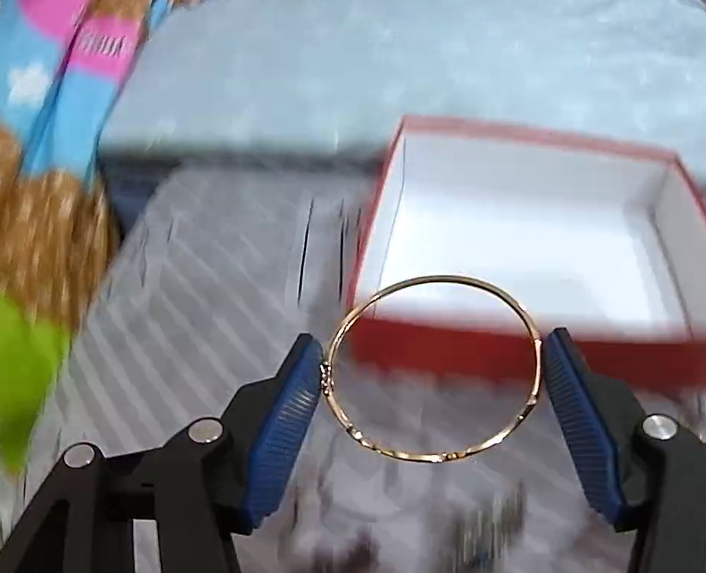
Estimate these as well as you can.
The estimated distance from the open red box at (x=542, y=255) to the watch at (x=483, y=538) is 0.21 meters.
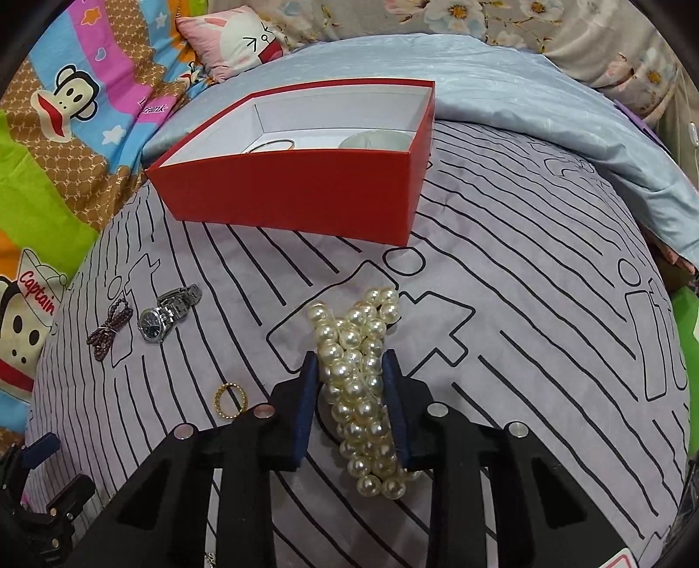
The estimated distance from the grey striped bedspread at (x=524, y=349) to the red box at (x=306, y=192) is 0.15 meters.
